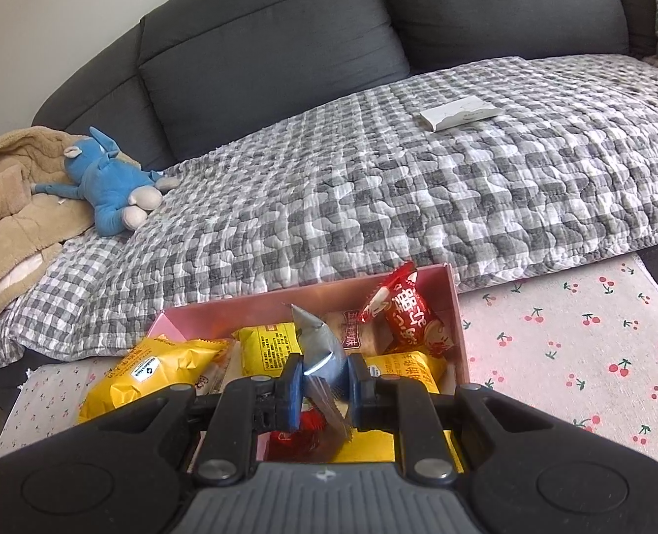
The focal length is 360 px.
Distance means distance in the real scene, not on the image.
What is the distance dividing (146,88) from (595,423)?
3.238ft

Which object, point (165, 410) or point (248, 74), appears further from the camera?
point (248, 74)

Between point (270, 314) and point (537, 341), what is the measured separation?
0.202m

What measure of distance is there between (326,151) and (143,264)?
25.7cm

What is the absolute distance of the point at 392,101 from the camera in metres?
0.524

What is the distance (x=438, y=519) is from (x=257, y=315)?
260mm

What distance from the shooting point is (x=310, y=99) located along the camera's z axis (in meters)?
0.675

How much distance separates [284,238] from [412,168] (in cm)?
12.7

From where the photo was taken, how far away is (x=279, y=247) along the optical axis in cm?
32.0

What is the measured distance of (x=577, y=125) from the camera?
0.891 ft

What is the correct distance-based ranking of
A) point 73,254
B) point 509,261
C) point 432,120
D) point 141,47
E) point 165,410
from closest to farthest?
point 165,410 → point 509,261 → point 432,120 → point 73,254 → point 141,47

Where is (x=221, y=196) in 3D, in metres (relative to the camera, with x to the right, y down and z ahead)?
(-0.143, -0.094, 0.467)

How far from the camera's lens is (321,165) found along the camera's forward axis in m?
0.386

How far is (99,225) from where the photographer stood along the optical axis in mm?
602

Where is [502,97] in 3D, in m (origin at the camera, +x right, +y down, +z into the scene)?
(0.217, -0.213, 0.386)

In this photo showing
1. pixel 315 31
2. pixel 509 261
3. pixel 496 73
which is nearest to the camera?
pixel 509 261

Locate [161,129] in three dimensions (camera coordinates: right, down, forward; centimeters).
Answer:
(-39.6, -33.0, 76.6)

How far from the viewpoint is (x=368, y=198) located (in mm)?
303

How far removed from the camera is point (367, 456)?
5.12 inches

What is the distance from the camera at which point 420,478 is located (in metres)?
0.053

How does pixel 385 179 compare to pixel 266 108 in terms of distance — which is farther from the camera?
pixel 266 108

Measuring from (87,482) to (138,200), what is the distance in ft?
2.044

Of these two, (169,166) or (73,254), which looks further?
(169,166)
